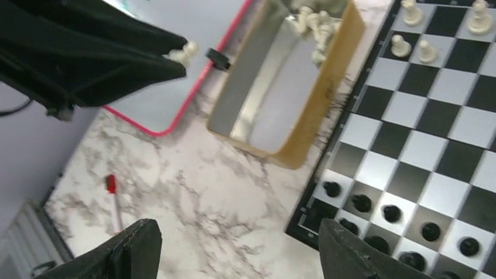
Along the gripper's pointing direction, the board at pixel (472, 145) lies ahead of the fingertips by 15 cm.
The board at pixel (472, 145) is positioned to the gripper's right.
